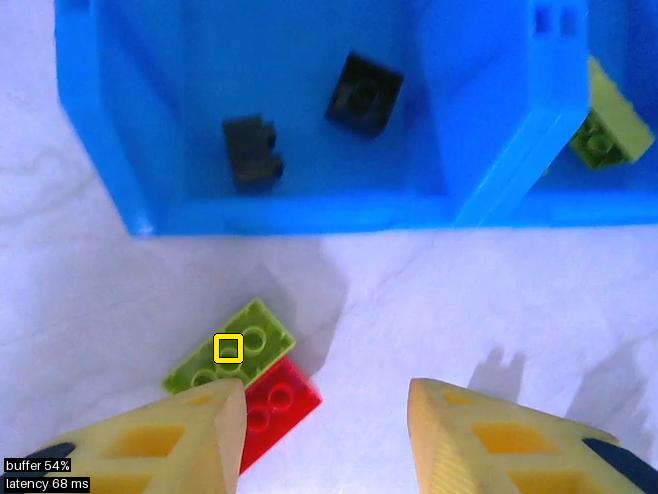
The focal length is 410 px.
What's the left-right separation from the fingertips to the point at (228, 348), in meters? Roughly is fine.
Left by 0.05 meters.
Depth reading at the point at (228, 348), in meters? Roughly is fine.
About 0.21 meters.
